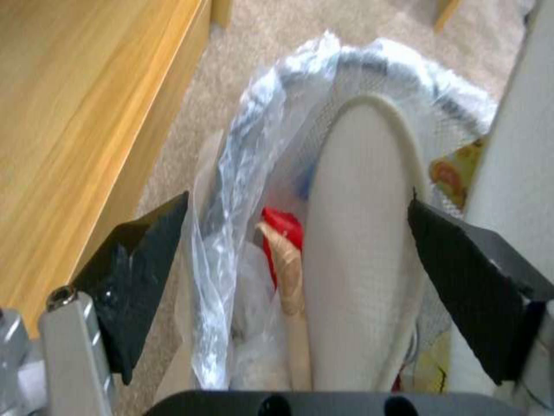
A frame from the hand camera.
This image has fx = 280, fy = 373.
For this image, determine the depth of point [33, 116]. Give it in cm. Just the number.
27
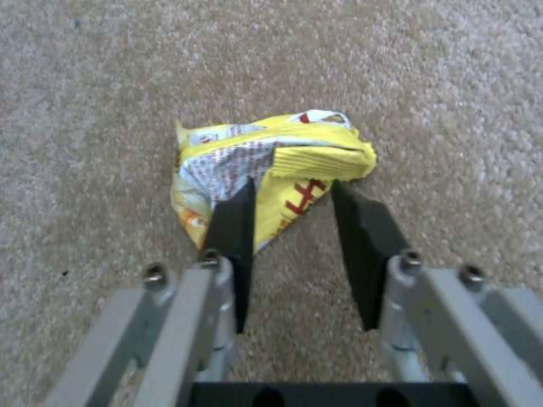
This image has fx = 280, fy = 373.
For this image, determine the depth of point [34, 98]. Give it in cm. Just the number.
21
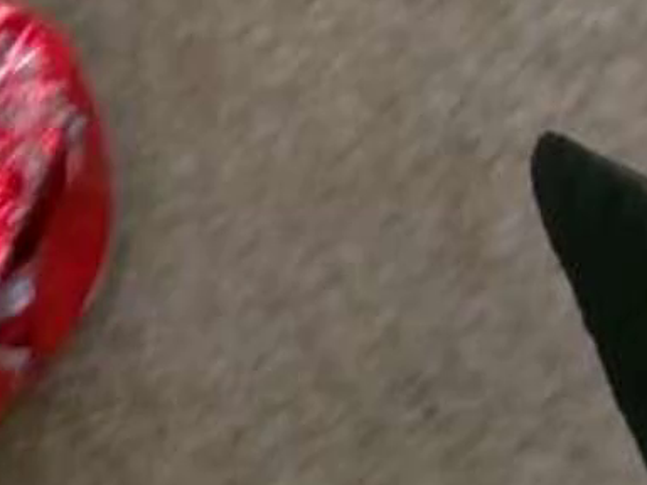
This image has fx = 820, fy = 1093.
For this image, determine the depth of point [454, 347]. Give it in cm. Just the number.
16
